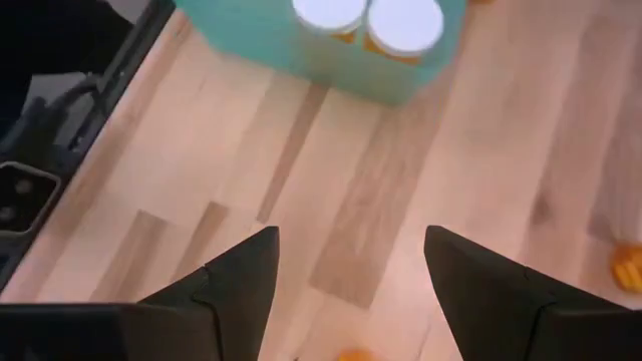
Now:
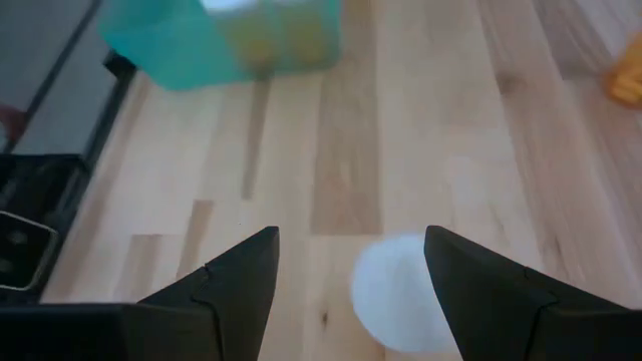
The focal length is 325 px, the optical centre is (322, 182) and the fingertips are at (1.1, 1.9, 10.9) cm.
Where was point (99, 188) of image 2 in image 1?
[112, 137]
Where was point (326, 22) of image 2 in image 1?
[411, 82]
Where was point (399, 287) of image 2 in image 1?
out of view
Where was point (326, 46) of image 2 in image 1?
[399, 93]
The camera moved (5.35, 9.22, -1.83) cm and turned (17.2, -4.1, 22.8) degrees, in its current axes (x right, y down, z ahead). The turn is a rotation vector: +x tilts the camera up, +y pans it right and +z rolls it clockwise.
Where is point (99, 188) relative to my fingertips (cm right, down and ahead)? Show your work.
Same point in image 1: (112, 137)
Lens distortion: small
With the camera's turn undone = (112, 137) rotated by (-17.2, 4.1, -22.8) degrees = (154, 314)
Parallax in y = 314 - 188 = 126 px
Pixels from centre = 314 - 182 = 132 px
Depth = (focal length × move down - pixels from centre × move ahead) / parallax = (325 × 9.22 - 132 × (-1.83)) / 126 = (2996.5 - (-241.56)) / 126 = 3238.06 / 126 = 25.7 cm
Right of the camera ≈ -17.8 cm
Down from the camera ≈ 0.5 cm
Offset = (right, down, depth) - fingertips = (-17.8, 0.5, 25.7) - (1.1, 1.9, 10.9) = (-18.9, -1.4, 14.8) cm
Would closing now pinch that exact spot? no
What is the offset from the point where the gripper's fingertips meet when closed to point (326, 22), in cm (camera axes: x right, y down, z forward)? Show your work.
Same point in image 1: (411, 82)
Lens distortion: small
With the camera's turn undone = (411, 82) rotated by (-17.2, 4.1, -22.8) degrees = (405, 150)
Parallax in y = 150 - 22 = 128 px
Pixels from centre = 150 - 182 = -32 px
Depth = (focal length × move down - pixels from centre × move ahead) / parallax = (325 × 9.22 - (-32) × (-1.83)) / 128 = (2996.5 - 58.56) / 128 = 2937.94 / 128 = 23.0 cm
Right of the camera = (x - centre x) × depth / focal length = (326 - 322) × 23.0 / 325 = 0.3 cm
Down from the camera = (y - centre y) × depth / focal length = (22 - 182) × 23.0 / 325 = -11.3 cm
Offset = (right, down, depth) - fingertips = (0.3, -11.3, 23.0) - (1.1, 1.9, 10.9) = (-0.8, -13.2, 12.1) cm
Would closing now pinch that exact spot? no
